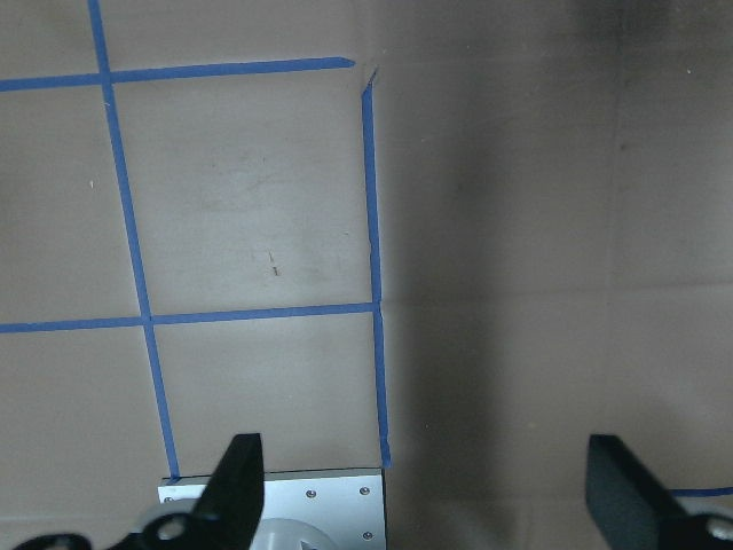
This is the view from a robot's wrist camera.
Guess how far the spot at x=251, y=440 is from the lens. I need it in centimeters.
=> About 13.4 centimeters
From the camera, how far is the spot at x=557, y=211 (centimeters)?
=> About 53.1 centimeters
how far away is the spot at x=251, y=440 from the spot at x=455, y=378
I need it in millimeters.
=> About 463 millimeters
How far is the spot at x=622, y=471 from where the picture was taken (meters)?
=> About 0.118 meters
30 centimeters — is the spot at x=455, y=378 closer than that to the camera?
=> Nope
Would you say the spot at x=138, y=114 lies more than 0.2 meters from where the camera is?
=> Yep
